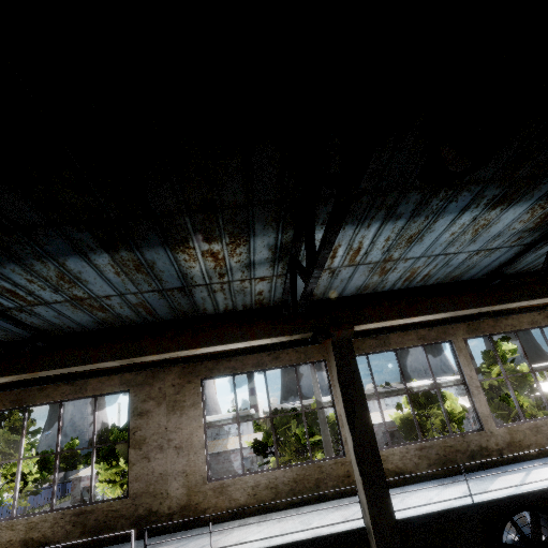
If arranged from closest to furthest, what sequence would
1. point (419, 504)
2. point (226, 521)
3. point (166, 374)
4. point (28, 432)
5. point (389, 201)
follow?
point (389, 201), point (419, 504), point (226, 521), point (166, 374), point (28, 432)

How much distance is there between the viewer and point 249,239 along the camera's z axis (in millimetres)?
7012

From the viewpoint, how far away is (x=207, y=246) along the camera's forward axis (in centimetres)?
698

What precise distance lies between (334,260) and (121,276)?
4962 mm

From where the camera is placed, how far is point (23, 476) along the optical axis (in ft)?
77.9

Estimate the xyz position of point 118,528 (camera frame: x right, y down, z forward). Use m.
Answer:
(-3.82, 6.23, 8.48)

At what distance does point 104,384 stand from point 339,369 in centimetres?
677

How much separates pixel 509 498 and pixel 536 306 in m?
6.79

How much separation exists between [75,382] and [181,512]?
4536 mm

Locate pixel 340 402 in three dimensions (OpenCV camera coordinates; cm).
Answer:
(140, 273, 730)

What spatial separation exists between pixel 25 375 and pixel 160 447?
12.9 ft

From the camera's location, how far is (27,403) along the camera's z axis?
948cm

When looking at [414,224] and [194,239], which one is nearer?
[194,239]

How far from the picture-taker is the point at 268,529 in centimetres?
750

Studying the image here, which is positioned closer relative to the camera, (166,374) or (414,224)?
(414,224)

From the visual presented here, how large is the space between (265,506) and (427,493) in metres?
3.96

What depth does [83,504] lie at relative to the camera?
8699mm

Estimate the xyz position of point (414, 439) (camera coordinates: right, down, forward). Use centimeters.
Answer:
(991, 1167, 2433)

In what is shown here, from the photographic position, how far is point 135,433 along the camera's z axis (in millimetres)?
9323

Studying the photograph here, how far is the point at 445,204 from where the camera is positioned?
22.8 ft

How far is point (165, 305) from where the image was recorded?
9479 mm

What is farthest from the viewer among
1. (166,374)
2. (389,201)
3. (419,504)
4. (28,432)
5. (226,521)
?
(28,432)

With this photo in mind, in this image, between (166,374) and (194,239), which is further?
(166,374)
